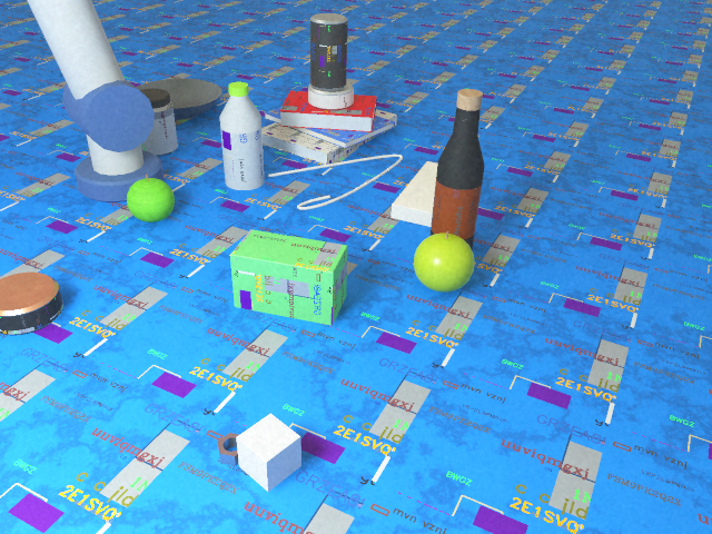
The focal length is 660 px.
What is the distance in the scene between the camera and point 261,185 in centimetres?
108.7

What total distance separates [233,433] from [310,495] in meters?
0.097

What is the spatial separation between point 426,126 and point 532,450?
32.77 inches

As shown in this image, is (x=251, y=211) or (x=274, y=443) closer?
(x=274, y=443)

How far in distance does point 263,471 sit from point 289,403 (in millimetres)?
110

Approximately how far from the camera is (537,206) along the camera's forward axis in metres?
1.055

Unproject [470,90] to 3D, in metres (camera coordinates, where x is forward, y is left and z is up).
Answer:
(0.808, -0.140, 0.216)

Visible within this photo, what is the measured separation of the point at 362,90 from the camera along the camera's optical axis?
4.917ft

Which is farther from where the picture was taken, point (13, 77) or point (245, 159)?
point (13, 77)

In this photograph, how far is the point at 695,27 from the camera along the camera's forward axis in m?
2.115

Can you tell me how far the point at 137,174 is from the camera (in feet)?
3.376

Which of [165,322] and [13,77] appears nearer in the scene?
[165,322]

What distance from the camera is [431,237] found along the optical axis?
0.833 m

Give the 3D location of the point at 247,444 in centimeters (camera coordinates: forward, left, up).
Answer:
(57.8, 9.5, -15.6)

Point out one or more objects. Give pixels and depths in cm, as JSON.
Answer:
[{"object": "can", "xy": [332, 98], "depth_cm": 119.6}, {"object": "bottle", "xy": [460, 172], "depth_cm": 82.8}, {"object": "nut", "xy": [226, 445], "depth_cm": 62.0}, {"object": "block", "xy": [269, 452], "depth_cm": 57.2}]

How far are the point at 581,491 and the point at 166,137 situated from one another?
34.75 inches

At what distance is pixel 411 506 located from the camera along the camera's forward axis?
1.896 ft

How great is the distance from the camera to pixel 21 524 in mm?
552
